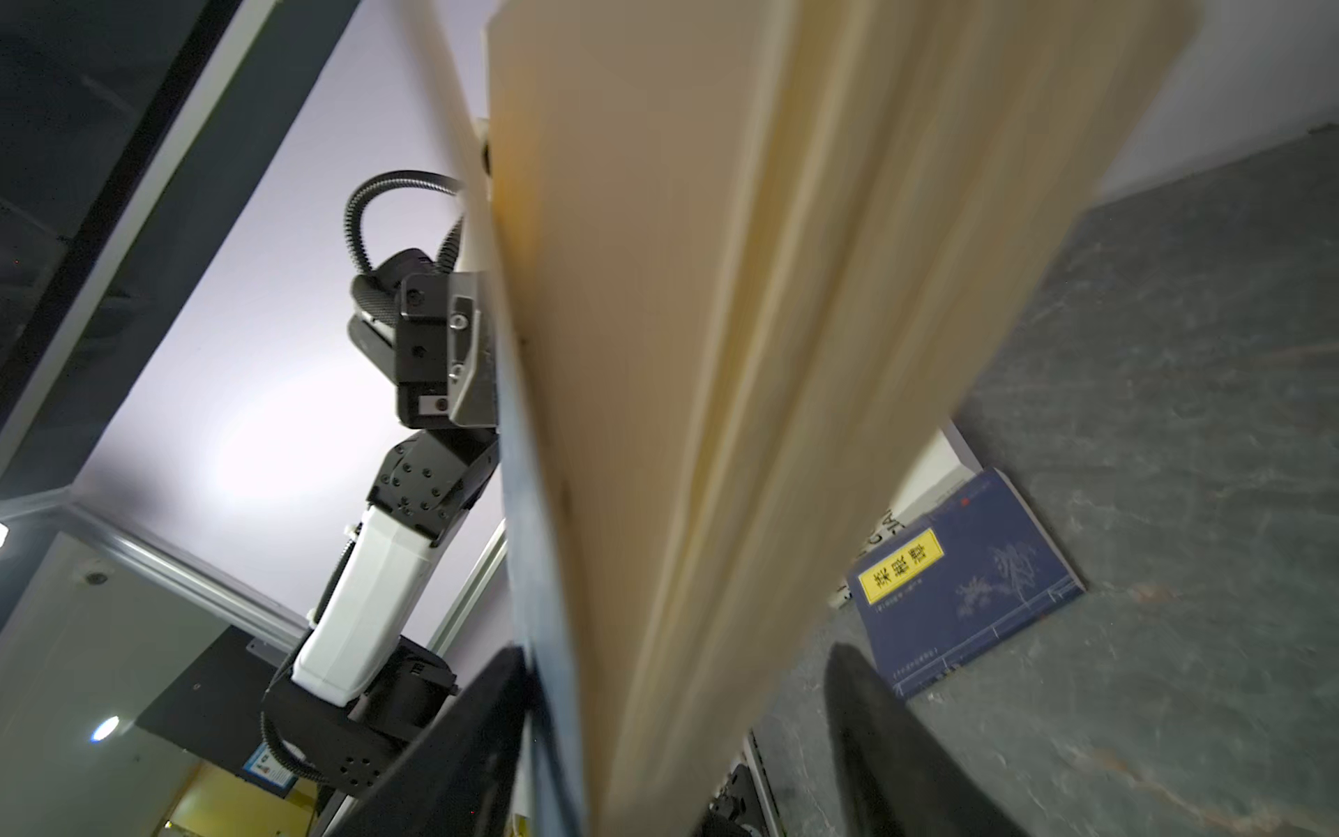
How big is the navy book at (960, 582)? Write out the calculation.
True size ≈ 18.3 cm
Edges: (871, 645), (1040, 526)
Size in pixels = sqrt((1040 - 871)^2 + (645 - 526)^2) = 207 px
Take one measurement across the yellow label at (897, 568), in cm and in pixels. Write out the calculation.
True size ≈ 9.0 cm
Edges: (864, 590), (938, 541)
Size in pixels = sqrt((938 - 864)^2 + (590 - 541)^2) = 89 px
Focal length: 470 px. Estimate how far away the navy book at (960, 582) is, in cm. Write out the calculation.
Depth = focal length * true size / size in pixels = 470 * 18.3 / 207 = 41.6 cm
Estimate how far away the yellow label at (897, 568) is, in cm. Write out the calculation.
Depth = focal length * true size / size in pixels = 470 * 9.0 / 89 = 47.5 cm
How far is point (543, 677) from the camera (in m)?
0.09
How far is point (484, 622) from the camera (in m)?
0.70
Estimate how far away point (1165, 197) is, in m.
0.46
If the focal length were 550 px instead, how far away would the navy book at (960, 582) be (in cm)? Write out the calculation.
Depth = focal length * true size / size in pixels = 550 * 18.3 / 207 = 48.6 cm
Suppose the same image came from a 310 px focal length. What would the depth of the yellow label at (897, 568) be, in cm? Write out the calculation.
Depth = focal length * true size / size in pixels = 310 * 9.0 / 89 = 31.3 cm
